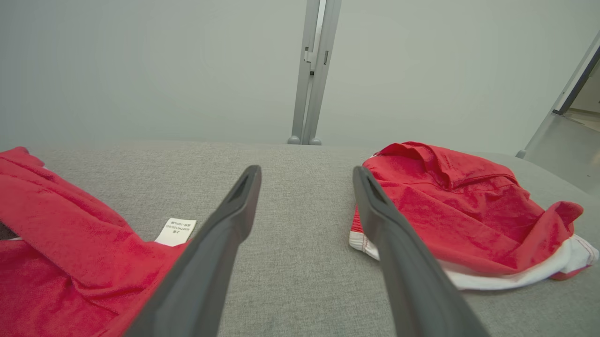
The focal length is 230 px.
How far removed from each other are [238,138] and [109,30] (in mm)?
396

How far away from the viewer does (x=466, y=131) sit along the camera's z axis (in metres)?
0.84

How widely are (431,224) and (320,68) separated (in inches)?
20.46

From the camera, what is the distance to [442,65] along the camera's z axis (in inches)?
27.10

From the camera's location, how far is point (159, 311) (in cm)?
5.1

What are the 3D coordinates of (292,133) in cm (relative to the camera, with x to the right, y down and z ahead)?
(-2.2, -8.7, 73.4)

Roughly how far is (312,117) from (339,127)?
0.10 m

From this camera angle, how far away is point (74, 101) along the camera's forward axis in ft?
1.86

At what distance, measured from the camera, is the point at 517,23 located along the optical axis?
65.6cm

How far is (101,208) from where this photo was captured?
0.640 ft

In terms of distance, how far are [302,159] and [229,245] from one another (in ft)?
0.99

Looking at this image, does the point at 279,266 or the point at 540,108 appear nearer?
the point at 279,266

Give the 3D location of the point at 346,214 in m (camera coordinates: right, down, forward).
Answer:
(0.055, 0.063, 0.268)

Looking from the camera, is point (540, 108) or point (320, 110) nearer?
point (320, 110)

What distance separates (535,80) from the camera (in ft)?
2.54

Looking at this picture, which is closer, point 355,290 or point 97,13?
point 355,290

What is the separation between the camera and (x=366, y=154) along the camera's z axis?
1.375ft

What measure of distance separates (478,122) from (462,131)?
0.06 meters

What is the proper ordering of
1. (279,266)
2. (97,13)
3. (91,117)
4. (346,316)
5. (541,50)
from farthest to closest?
(541,50) → (91,117) → (97,13) → (279,266) → (346,316)

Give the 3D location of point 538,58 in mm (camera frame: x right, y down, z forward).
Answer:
(810, -347, 730)

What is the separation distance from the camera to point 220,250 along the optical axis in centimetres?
6.8

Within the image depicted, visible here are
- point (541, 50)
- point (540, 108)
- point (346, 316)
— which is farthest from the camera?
point (540, 108)

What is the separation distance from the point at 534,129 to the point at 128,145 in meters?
1.35
